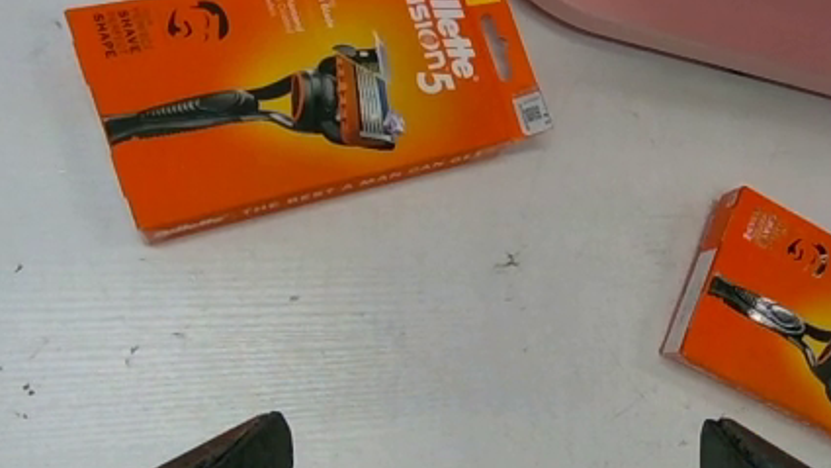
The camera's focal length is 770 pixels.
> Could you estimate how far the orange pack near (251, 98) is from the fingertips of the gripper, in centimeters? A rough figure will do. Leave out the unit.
25
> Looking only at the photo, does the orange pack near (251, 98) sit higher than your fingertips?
yes
